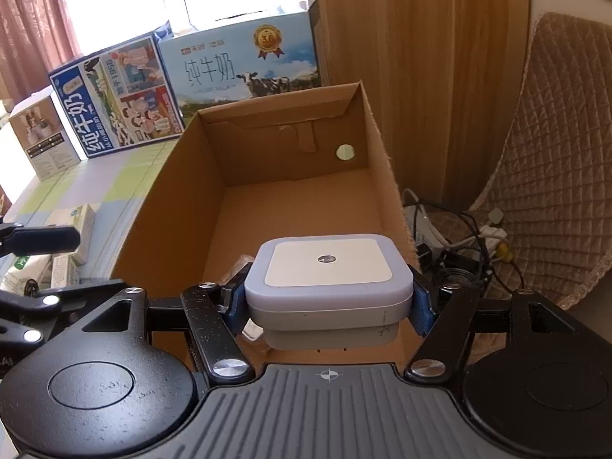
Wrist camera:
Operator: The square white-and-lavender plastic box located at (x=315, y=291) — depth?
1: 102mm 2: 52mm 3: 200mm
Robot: 1
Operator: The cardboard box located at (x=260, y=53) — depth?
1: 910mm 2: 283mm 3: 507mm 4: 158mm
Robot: 3
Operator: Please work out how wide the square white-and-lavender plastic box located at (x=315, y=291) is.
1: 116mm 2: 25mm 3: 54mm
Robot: 3
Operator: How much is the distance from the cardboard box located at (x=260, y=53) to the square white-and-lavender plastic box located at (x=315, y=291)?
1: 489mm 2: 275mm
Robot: 1
